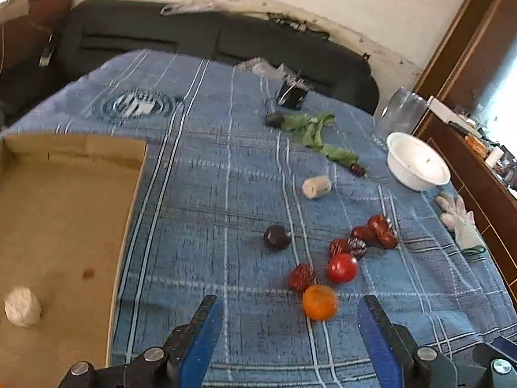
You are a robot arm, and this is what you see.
Is it true that the part of the cardboard box near [62, 213] is anywhere but the left half of the image?

no

If the cardboard box near [62, 213] were pushed a little toward the left edge of the frame, would it get farther from the centre?

yes

Swinging the camera to the right, is the white bowl near [413, 153] lost from view earlier or later than the middle of the current shot?

later

